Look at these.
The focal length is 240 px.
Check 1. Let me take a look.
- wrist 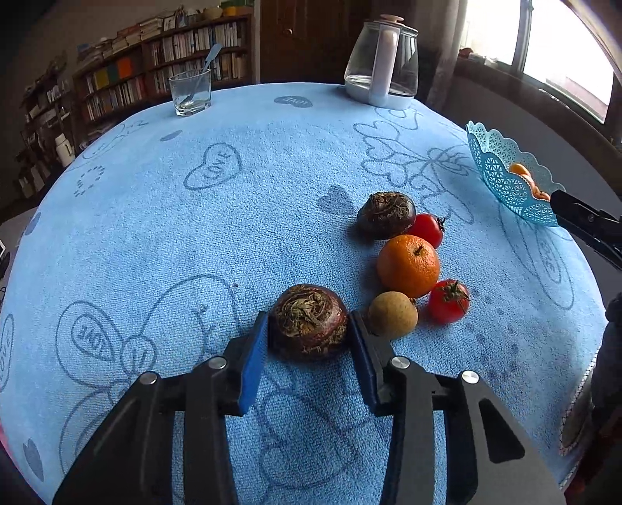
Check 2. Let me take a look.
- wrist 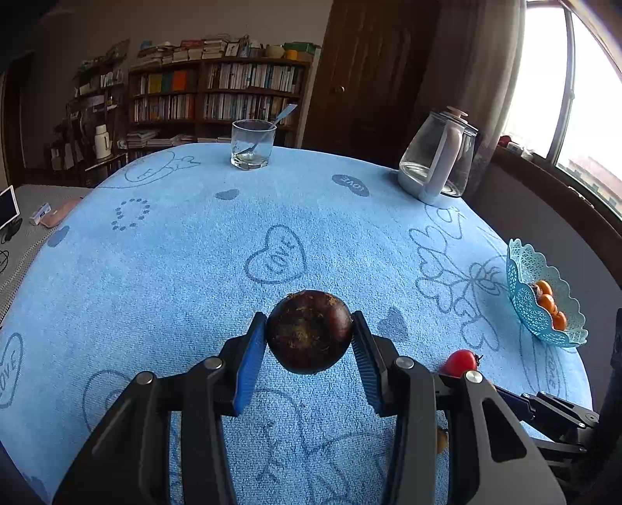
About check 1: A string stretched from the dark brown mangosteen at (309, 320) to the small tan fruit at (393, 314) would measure 1.7in.
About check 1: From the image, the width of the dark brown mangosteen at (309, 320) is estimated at 1.4in.
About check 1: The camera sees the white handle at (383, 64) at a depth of 11.0in.
